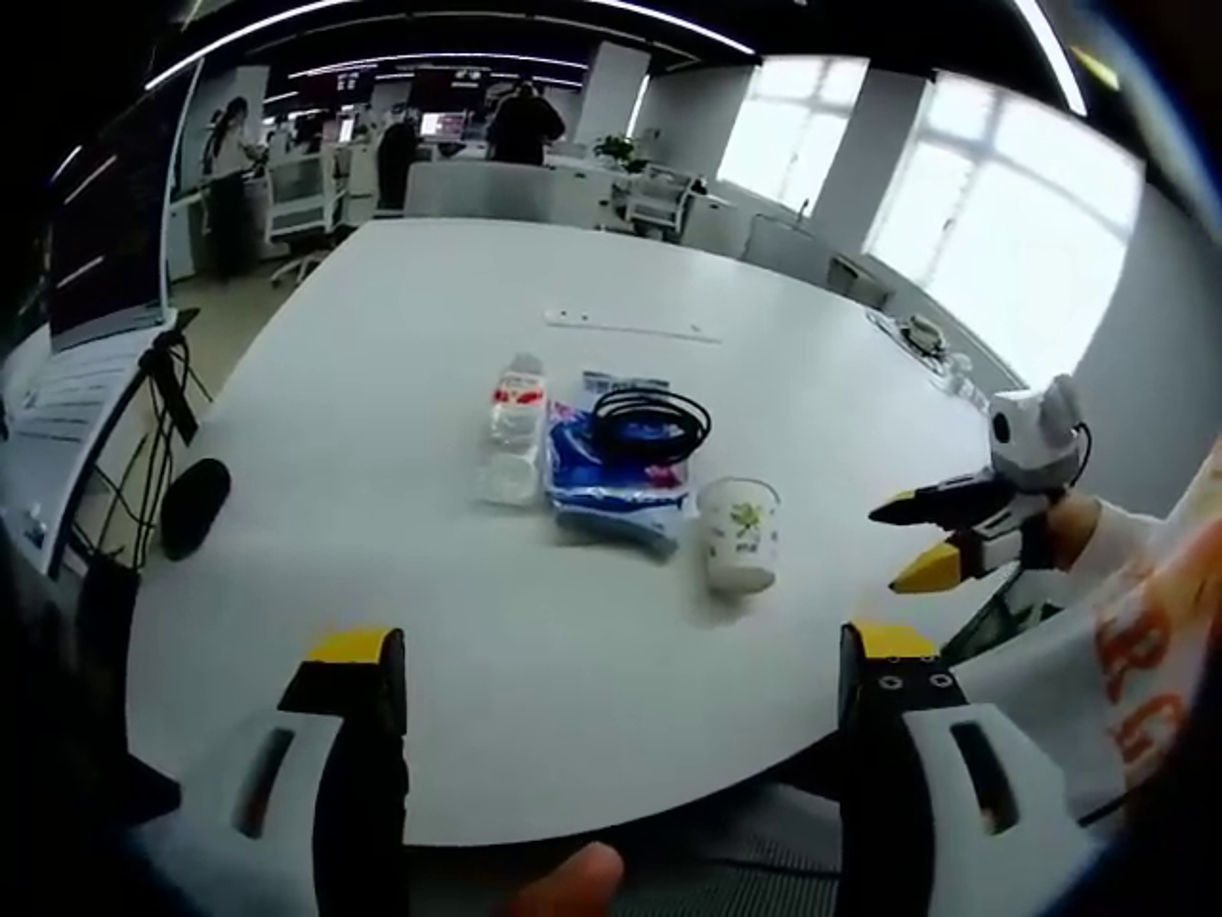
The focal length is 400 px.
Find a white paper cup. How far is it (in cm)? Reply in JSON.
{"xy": [739, 537], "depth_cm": 29.1}
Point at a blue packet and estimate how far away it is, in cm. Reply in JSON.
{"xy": [615, 484], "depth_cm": 34.2}
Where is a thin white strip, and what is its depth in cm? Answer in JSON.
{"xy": [631, 325], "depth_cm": 60.7}
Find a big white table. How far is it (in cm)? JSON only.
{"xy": [384, 440], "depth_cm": 33.2}
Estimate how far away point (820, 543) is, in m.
0.381
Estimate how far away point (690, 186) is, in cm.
280.7
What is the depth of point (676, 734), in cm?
22.2
